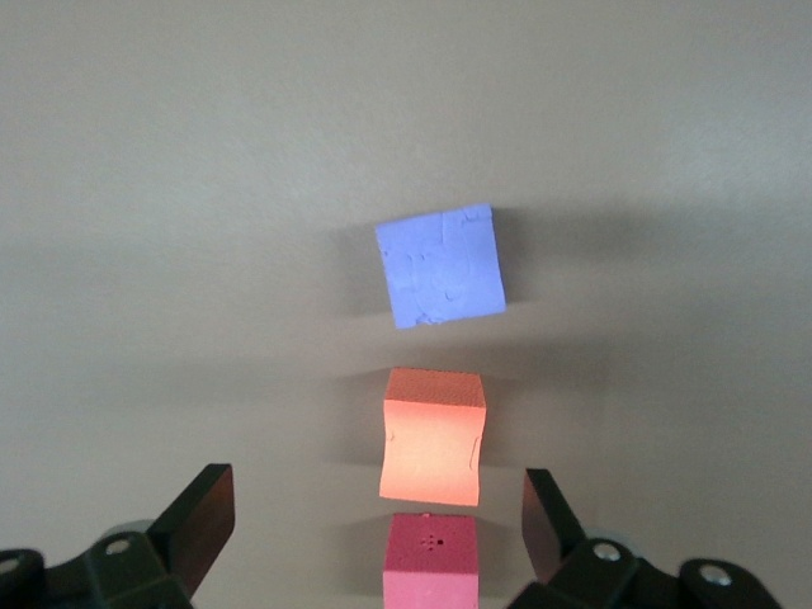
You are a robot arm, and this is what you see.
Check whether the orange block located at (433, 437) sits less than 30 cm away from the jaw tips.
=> Yep
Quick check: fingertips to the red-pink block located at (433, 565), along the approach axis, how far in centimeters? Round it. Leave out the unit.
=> 14
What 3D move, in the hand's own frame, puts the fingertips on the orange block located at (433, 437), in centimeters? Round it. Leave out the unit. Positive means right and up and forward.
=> +2, -2, +12
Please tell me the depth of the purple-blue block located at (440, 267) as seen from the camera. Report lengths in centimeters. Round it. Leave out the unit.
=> 26
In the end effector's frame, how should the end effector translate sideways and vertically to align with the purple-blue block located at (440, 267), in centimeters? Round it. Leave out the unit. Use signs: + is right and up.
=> +3, +8
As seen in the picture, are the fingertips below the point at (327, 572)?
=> Nope
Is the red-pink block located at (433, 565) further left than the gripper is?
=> Nope
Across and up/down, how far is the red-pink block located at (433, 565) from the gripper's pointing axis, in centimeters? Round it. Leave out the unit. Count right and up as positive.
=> +2, -11
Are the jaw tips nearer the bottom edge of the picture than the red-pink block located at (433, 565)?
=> Nope
